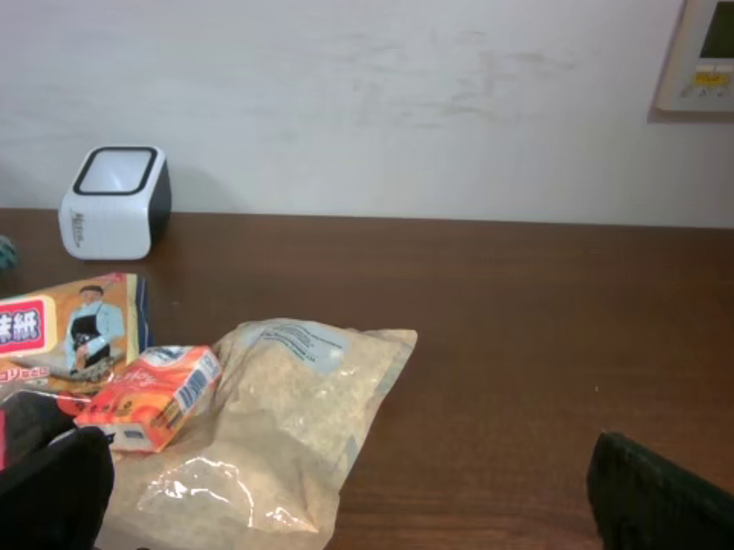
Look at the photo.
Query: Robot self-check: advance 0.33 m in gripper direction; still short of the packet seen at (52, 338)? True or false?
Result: false
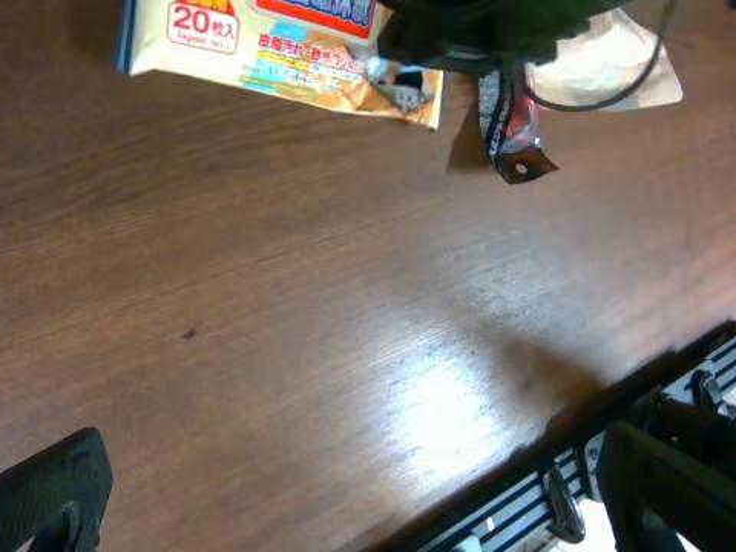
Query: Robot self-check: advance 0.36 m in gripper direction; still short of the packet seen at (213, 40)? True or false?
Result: false
